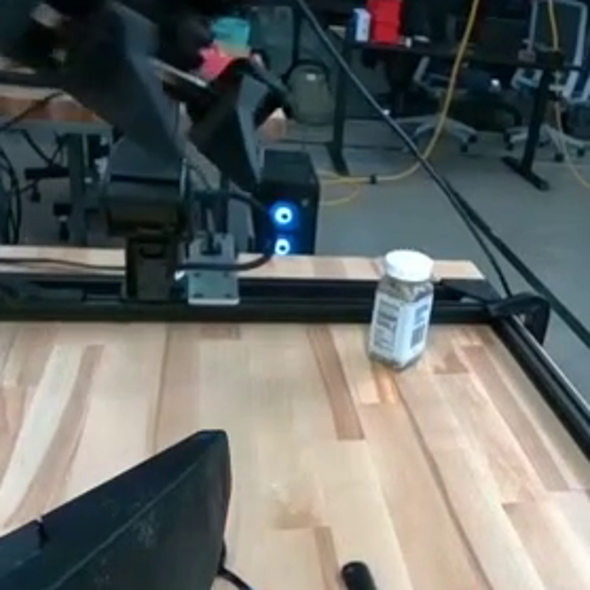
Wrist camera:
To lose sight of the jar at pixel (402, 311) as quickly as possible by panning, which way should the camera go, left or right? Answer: left
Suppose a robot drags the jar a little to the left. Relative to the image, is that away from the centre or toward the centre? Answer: toward the centre
